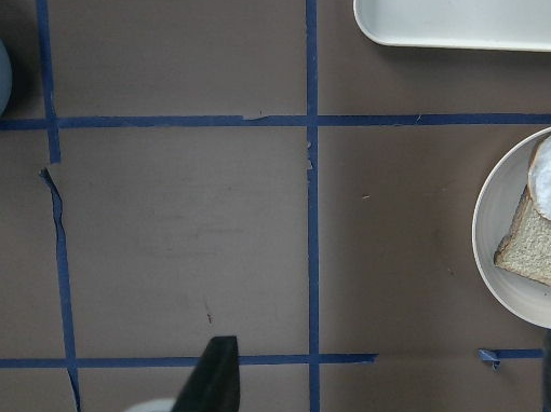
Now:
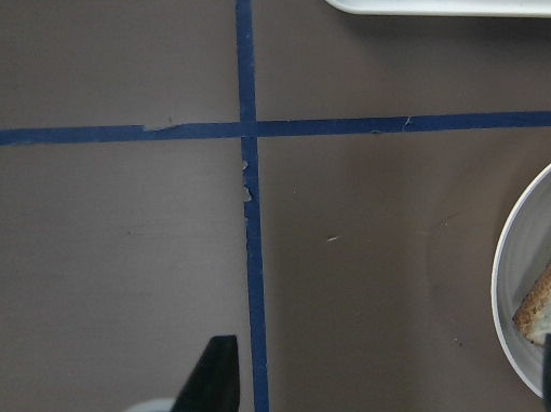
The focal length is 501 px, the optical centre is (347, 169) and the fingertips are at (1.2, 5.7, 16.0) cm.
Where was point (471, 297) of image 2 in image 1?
[459, 239]
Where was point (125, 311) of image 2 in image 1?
[224, 242]
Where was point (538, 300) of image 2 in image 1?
[506, 241]
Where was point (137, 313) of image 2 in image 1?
[232, 243]
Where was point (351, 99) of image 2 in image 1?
[381, 102]
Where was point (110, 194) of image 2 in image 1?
[218, 161]
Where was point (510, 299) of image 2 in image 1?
[486, 240]
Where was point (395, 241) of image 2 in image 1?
[409, 200]
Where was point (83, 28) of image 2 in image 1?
[204, 50]
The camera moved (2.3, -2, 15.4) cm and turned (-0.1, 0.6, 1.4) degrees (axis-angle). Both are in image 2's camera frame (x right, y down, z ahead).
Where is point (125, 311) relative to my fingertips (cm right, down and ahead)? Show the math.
Same point in image 1: (224, 242)
Lens distortion: small
With the camera's turn undone = (224, 242) rotated by (0.1, -0.6, -1.4) degrees = (220, 244)
Parallax in x = 220 - 125 = 95 px
Pixels from centre = 220 - 347 = -127 px
Depth = (focal length × move right - pixels from centre × move ahead) / parallax = (501 × 2.3 - (-127) × 15.4) / 95 = (1152.3 - (-1955.8)) / 95 = 3108.1 / 95 = 32.7 cm
Right of the camera = (x - centre x) × depth / focal length = (125 - 347) × 32.7 / 501 = -14.5 cm
Down from the camera = (y - centre y) × depth / focal length = (311 - 169) × 32.7 / 501 = 9.3 cm
Offset = (right, down, depth) - fingertips = (-14.5, 9.3, 32.7) - (1.2, 5.7, 16.0) = (-15.7, 3.6, 16.7) cm
Between the fingers? no
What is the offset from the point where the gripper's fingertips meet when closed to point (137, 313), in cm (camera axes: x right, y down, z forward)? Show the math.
Same point in image 1: (232, 243)
Lens distortion: small
With the camera's turn undone = (232, 243) rotated by (0.1, -0.6, -1.4) degrees = (228, 245)
Parallax in x = 228 - 137 = 91 px
Pixels from centre = 228 - 347 = -119 px
Depth = (focal length × move right - pixels from centre × move ahead) / parallax = (501 × 2.3 - (-119) × 15.4) / 91 = (1152.3 - (-1832.6)) / 91 = 2984.9 / 91 = 32.8 cm
Right of the camera = (x - centre x) × depth / focal length = (137 - 347) × 32.8 / 501 = -13.7 cm
Down from the camera = (y - centre y) × depth / focal length = (313 - 169) × 32.8 / 501 = 9.4 cm
Offset = (right, down, depth) - fingertips = (-13.7, 9.4, 32.8) - (1.2, 5.7, 16.0) = (-14.9, 3.7, 16.8) cm
Between the fingers? no
